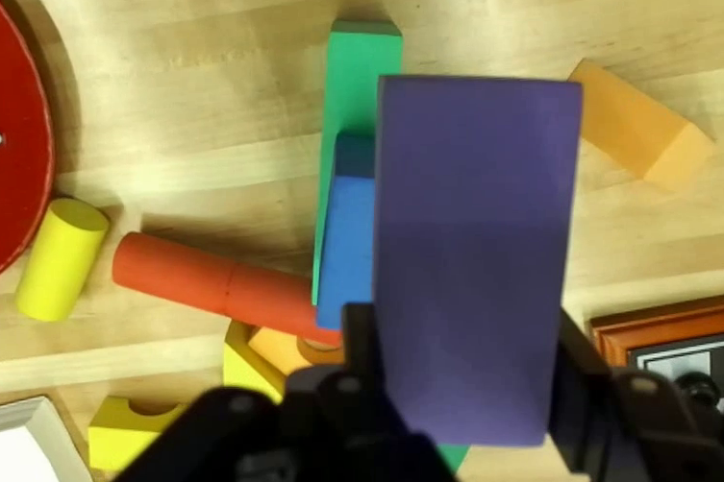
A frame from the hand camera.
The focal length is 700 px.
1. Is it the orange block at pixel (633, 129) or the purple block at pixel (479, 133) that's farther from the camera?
the orange block
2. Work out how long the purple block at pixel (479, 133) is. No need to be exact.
about 74 millimeters
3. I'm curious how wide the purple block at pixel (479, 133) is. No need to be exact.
about 37 millimeters
